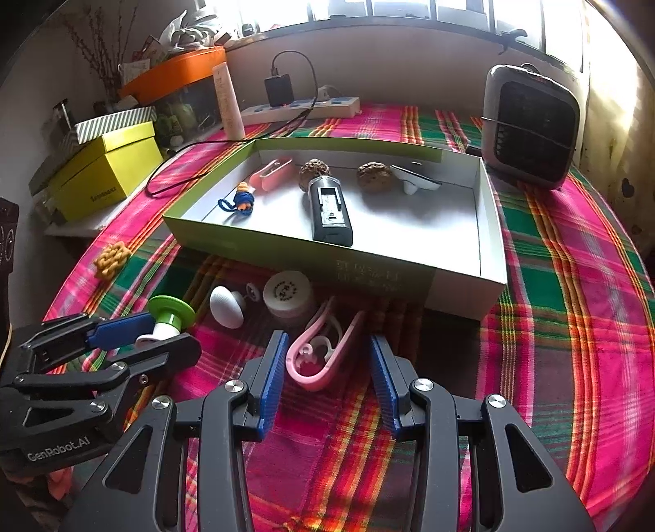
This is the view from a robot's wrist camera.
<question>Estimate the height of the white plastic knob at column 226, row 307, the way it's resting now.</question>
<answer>The white plastic knob at column 226, row 307 rises 2.4 cm from the work surface.</answer>
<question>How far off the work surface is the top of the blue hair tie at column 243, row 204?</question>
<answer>The top of the blue hair tie at column 243, row 204 is 2.1 cm above the work surface.</answer>
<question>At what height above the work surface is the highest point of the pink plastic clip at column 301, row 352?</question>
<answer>Measured up from the work surface, the highest point of the pink plastic clip at column 301, row 352 is at 1.6 cm.</answer>
